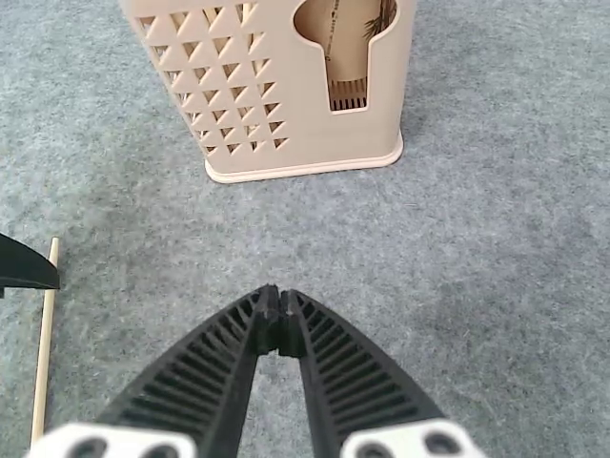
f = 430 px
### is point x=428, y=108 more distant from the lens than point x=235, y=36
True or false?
True.

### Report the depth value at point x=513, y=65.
33.6 centimetres.

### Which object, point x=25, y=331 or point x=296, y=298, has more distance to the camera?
Point x=25, y=331.

